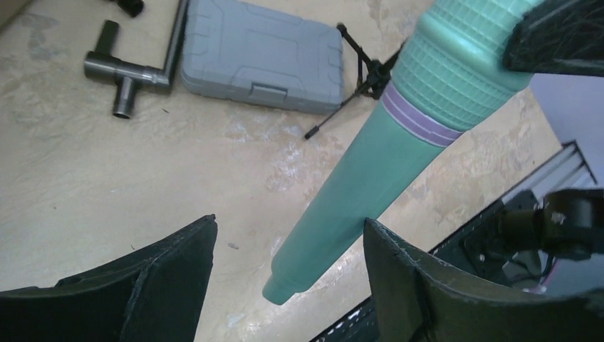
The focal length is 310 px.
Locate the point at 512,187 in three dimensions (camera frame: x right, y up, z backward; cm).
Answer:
(36.8, -2.4, -54.2)

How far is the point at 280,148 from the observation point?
1.306ft

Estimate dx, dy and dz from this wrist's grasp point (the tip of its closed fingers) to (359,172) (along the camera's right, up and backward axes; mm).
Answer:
(31, 25, 14)

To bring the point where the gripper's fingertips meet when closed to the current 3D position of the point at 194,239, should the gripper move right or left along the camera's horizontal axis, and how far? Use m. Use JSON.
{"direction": "left", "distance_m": 0.034}

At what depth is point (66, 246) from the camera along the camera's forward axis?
0.294 metres

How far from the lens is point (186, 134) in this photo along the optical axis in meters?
0.359

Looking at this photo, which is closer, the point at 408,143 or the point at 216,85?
the point at 408,143

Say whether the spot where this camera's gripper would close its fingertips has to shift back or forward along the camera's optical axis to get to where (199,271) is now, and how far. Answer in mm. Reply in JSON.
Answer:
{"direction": "back", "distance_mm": 27}

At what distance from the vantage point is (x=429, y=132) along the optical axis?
113 mm

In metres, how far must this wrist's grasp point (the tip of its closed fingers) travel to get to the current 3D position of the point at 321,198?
0.021

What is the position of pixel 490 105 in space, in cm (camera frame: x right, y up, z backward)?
(6.1, 2.3, -10.1)

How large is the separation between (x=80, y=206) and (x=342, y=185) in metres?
0.295

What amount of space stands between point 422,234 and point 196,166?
0.326 metres

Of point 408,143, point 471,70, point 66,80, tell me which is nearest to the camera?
point 471,70

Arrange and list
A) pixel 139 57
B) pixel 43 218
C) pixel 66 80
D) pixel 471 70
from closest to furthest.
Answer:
pixel 471 70
pixel 43 218
pixel 66 80
pixel 139 57

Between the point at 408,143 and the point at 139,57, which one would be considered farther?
the point at 139,57

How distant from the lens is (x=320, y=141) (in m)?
0.422

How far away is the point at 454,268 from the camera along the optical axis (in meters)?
0.087

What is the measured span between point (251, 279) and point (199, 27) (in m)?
0.292

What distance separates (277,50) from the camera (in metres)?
0.373

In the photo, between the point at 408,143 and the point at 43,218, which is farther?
the point at 43,218

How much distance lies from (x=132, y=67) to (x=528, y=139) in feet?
2.209

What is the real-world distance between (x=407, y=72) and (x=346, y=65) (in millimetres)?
380

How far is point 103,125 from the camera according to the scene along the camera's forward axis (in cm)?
32.9

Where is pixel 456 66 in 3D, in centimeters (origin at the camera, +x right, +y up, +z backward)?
(4.8, 3.5, -9.8)

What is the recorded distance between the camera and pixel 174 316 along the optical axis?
9.8 cm

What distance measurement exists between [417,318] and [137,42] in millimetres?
414
